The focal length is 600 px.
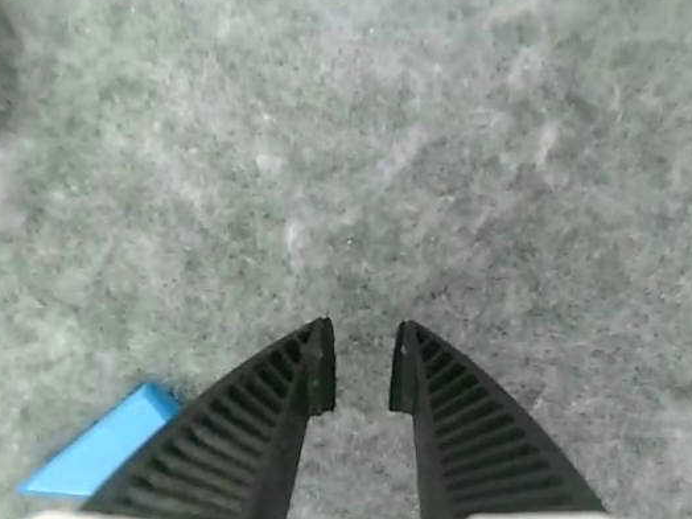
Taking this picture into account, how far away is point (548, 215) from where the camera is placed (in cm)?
13.5

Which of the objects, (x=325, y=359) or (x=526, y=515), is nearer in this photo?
(x=526, y=515)

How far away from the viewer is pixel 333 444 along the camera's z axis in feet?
0.455

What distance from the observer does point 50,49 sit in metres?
0.126

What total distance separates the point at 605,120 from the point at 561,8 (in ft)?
0.087

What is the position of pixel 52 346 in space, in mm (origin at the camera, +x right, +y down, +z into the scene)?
(-63, 19, 133)

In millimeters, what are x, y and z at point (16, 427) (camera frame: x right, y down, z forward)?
(-71, 36, 134)

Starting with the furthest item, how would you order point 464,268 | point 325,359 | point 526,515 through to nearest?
point 464,268 > point 325,359 > point 526,515

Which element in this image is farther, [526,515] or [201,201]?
[201,201]

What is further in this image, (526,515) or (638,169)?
(638,169)

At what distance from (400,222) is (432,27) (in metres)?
0.043

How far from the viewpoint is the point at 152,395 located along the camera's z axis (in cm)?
13.0

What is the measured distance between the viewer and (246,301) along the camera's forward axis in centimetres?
13.4

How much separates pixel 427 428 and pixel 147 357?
0.221 feet

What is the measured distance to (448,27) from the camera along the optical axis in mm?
128

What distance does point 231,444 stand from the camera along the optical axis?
95mm

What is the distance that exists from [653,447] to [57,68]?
0.521 feet

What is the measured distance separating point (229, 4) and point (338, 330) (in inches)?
2.92

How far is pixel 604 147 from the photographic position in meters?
0.133

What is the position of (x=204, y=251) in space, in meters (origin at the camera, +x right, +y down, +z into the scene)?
(-0.031, -0.002, 0.132)

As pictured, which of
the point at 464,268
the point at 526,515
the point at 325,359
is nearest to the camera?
the point at 526,515

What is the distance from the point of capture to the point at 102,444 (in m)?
0.129
